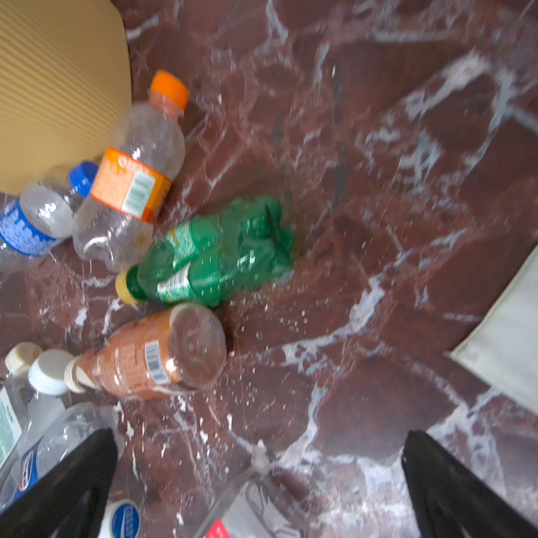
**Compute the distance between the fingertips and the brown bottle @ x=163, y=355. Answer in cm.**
11.3

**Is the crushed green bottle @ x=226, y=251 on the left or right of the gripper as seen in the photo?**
left

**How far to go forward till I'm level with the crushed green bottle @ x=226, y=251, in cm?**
12.3

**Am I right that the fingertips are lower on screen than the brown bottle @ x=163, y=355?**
yes

